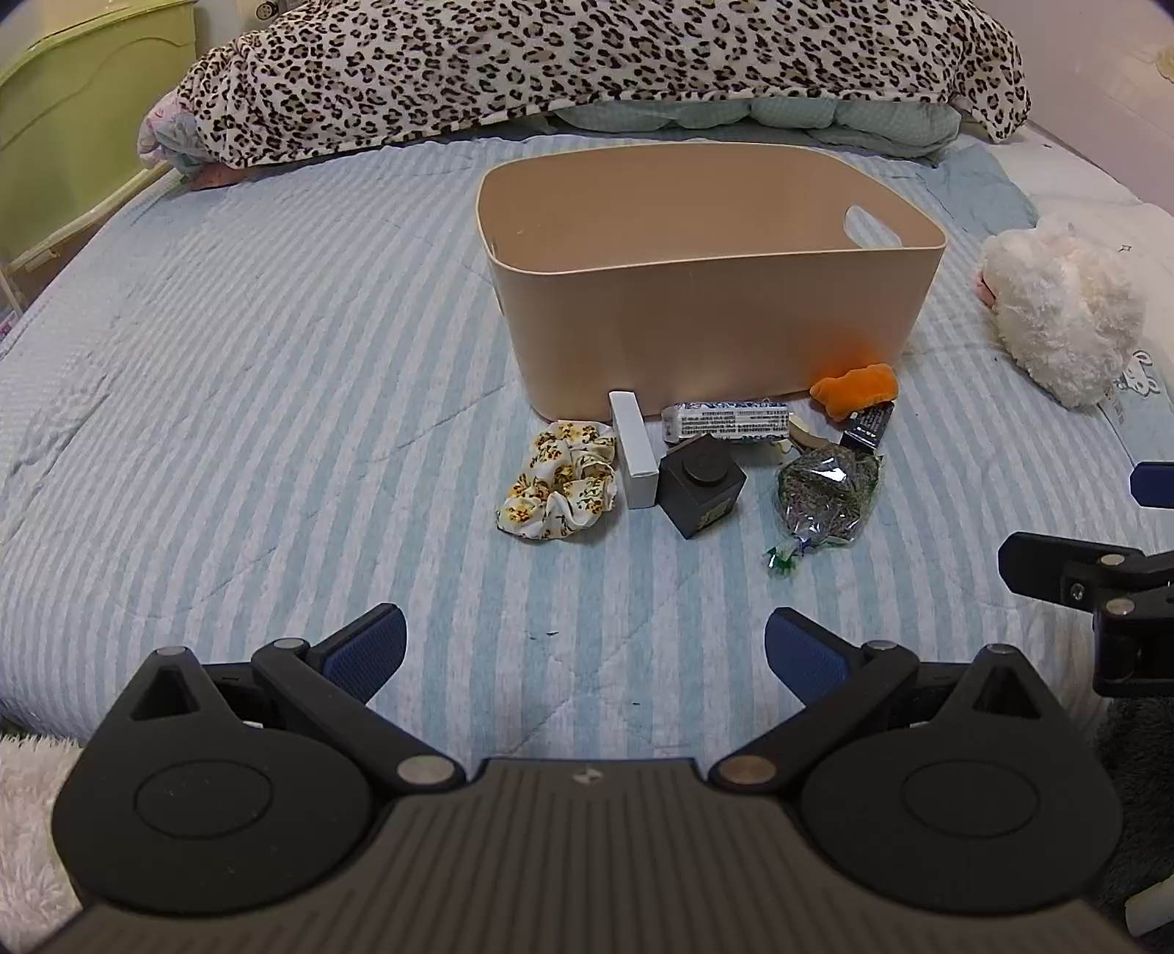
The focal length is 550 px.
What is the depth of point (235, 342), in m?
0.396
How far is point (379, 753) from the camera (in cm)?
6.2
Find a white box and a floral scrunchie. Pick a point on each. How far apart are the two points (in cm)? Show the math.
White box: at (631, 458), depth ≈ 27.5 cm
Floral scrunchie: at (560, 481), depth ≈ 28.4 cm
Difference in the image plane ≈ 3.8 cm
Depth difference = 28.4 − 27.5 = 0.9 cm
Distance = √(difference in the image plane² + depth difference²) = √(3.8² + 0.9²) = 3.9 cm
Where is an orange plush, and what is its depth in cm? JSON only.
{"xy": [855, 388], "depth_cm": 30.3}
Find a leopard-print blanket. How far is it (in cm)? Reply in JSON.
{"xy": [587, 67], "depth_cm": 59.8}
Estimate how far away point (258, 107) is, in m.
0.595
